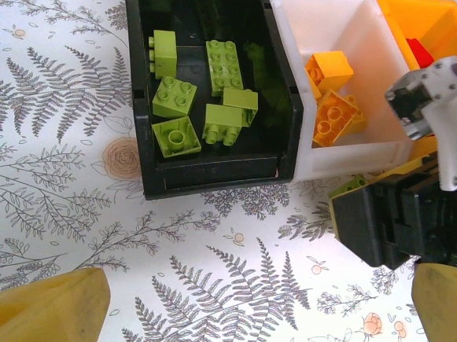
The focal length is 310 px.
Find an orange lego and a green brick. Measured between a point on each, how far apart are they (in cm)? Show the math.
Orange lego: pixel (329, 69), depth ≈ 31.8 cm
Green brick: pixel (174, 98), depth ≈ 27.0 cm
Difference across the image ≈ 15.4 cm
Depth difference = 31.8 - 27.0 = 4.8 cm
Distance = sqrt(difference across the image^2 + depth difference^2) = sqrt(15.4^2 + 4.8^2) = 16.1 cm
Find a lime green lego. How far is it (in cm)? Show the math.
Pixel: (175, 135)
Edge pixels: (158, 142), (195, 133)
Apparent size = sqrt((195 - 158)^2 + (142 - 133)^2) = 38 px
True size ≈ 3.2 cm
Distance from the camera = focal length * true size / apparent size = 310 * 3.2 / 38 = 26.1 cm
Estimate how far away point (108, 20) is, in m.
0.312
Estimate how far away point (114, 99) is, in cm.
27.9
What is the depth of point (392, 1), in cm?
32.3
